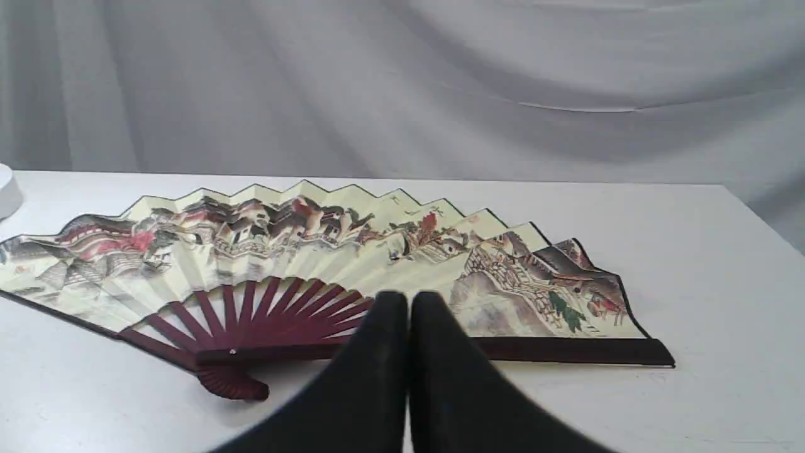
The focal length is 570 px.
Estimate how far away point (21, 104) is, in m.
1.390
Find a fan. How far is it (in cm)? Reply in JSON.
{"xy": [301, 251], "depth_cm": 52.6}
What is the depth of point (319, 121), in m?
1.526
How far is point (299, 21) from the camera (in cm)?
140.9
